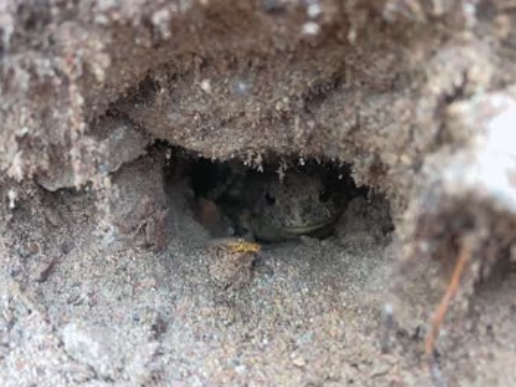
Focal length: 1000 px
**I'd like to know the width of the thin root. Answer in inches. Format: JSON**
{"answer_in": 0.1}

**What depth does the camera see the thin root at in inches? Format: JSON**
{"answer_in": 13.3}

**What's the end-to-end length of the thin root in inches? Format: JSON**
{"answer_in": 1.7}

